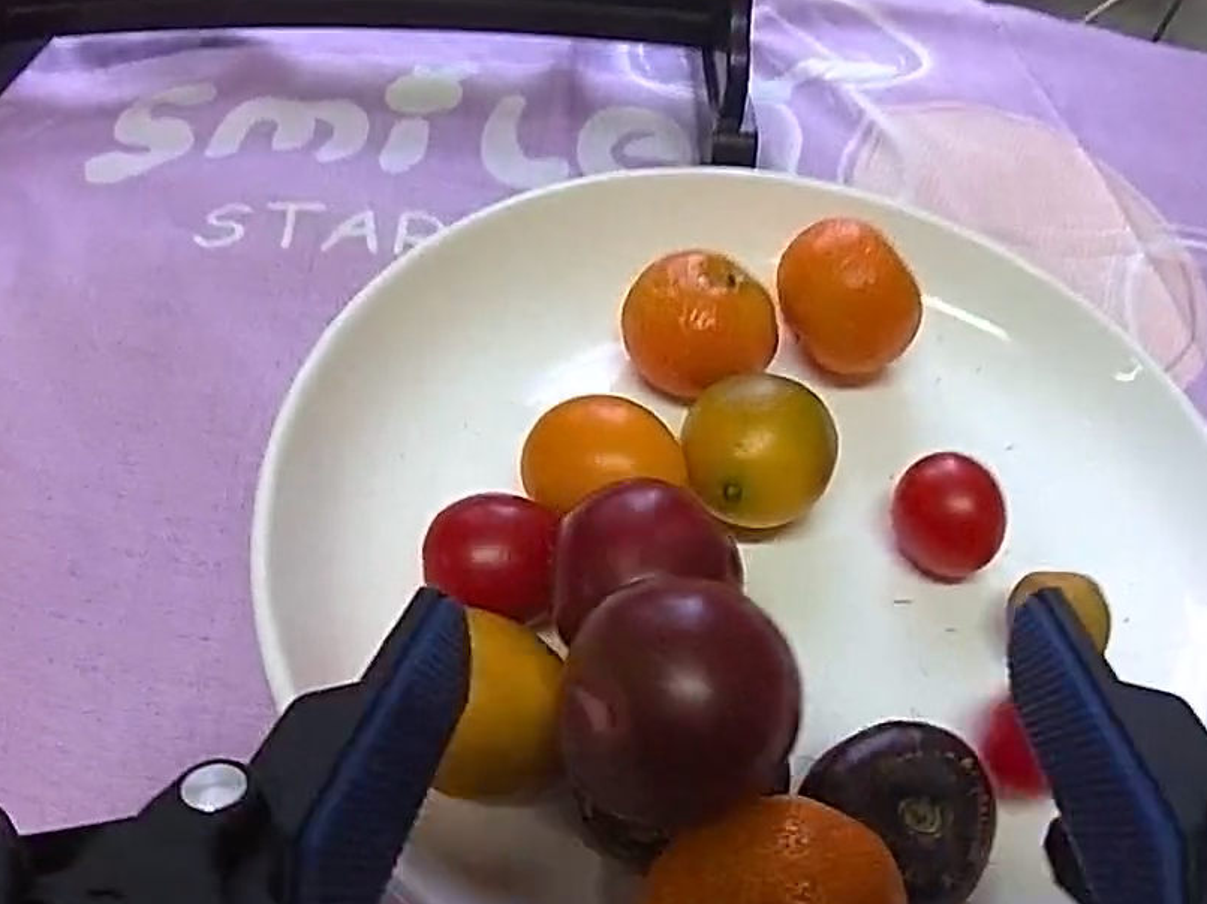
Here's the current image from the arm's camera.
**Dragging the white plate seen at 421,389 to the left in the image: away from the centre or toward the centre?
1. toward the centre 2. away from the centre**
2

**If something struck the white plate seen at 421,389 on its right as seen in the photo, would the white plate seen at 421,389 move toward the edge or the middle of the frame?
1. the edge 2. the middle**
1

